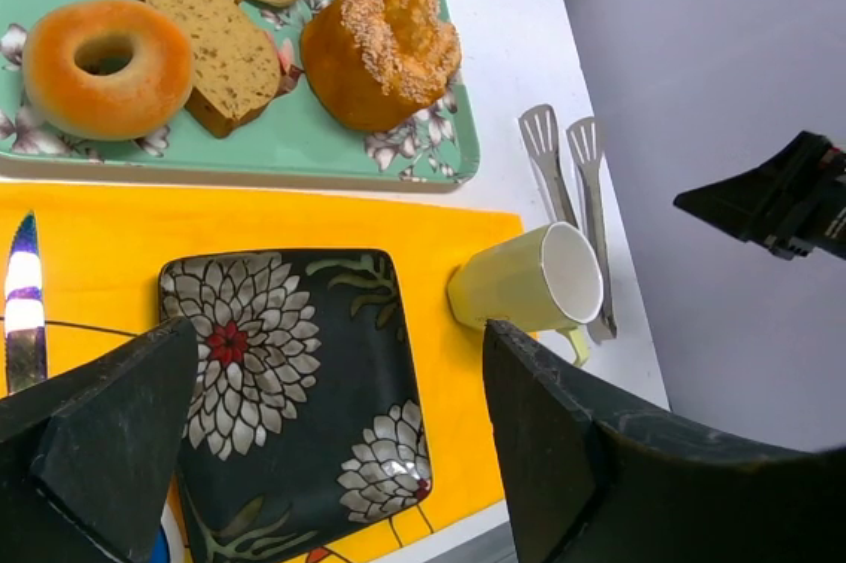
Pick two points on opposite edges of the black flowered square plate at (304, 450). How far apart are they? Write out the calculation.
Actual span ≈ 19.3 cm
Opposite edges: (266, 252), (316, 546)
Span in pixels = √((316 − 266)² + (546 − 252)²) = 298 px
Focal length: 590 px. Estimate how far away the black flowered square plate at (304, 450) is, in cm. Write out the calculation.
Depth = focal length × actual span / span in pixels = 590 × 19.3 / 298 = 38.2 cm
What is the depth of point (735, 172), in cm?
71.0
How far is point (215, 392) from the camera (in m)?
0.366
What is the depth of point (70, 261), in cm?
33.8
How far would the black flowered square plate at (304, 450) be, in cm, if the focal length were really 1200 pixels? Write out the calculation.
Depth = focal length × actual span / span in pixels = 1200 × 19.3 / 298 = 77.7 cm
